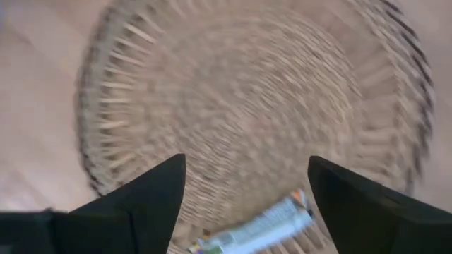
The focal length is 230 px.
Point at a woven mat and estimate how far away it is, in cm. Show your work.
Position in the image: (246, 106)
Edges: (78, 127), (431, 127)
Apparent size = 431 - 78 = 353 px
Real size ≈ 36.2 cm
Depth = focal length × real size / apparent size = 230 × 36.2 / 353 = 23.6 cm
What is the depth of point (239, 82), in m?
0.23
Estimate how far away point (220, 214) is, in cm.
22.6
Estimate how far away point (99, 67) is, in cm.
25.5
